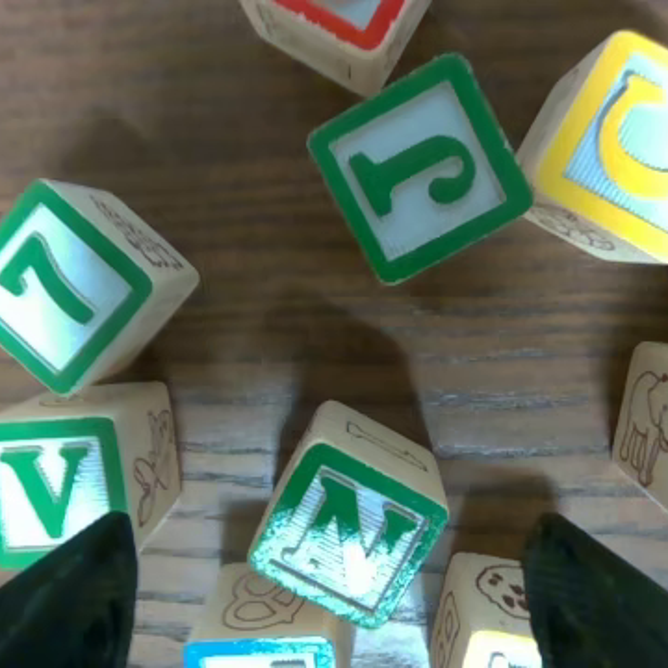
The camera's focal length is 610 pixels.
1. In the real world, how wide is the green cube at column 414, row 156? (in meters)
0.030 metres
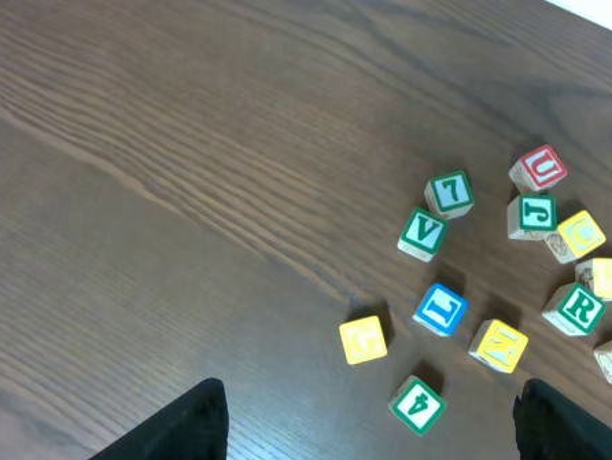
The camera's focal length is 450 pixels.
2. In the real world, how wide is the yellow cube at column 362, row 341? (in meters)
0.030 metres
